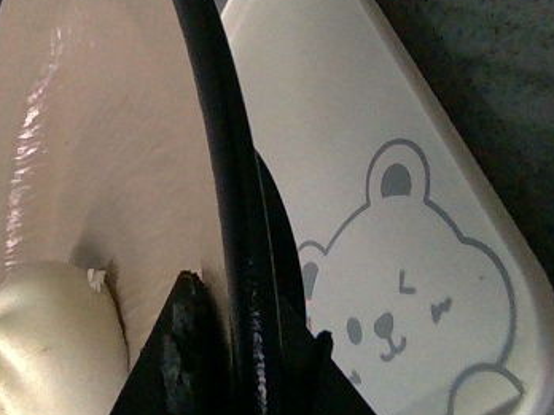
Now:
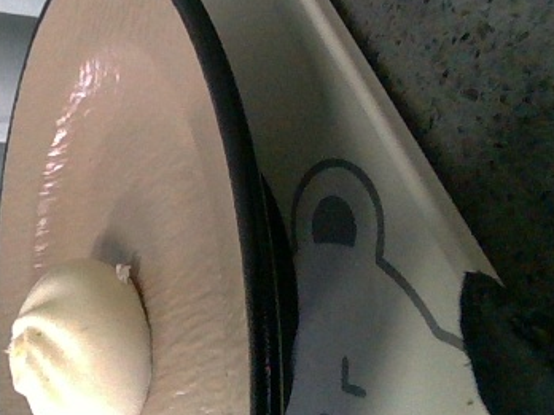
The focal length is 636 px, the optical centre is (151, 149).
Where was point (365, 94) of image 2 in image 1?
[418, 95]
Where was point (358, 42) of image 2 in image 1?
[416, 63]
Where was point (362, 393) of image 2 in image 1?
[413, 291]
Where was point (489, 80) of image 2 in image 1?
[496, 83]
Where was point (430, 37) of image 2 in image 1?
[461, 58]
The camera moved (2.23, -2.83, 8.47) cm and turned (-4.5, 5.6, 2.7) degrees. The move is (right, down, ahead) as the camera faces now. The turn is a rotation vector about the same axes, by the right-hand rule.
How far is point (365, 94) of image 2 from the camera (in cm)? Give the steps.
In image 1: (418, 95)
Lens distortion: small
Without the rotation = (418, 95) rotated by (4.5, -5.6, -2.7) degrees = (346, 36)
Parallax in y = 36 − 94 = -58 px
Pixels from centre = 36 − 149 = -113 px
Depth = (focal length × move down − pixels from centre × move ahead) / parallax = (636 × (-2.83) − (-113) × 8.47) / (-58) = (-1799.88 − (-957.11)) / (-58) = -842.77 / (-58) = 14.5 cm
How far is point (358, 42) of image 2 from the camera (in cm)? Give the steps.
In image 1: (416, 63)
Lens distortion: small
Without the rotation = (416, 63) rotated by (4.5, -5.6, -2.7) degrees = (344, 5)
Parallax in y = 5 − 42 = -37 px
Pixels from centre = 5 − 149 = -144 px
Depth = (focal length × move down − pixels from centre × move ahead) / parallax = (636 × (-2.83) − (-144) × 8.47) / (-37) = (-1799.88 − (-1219.68)) / (-37) = -580.2 / (-37) = 15.7 cm
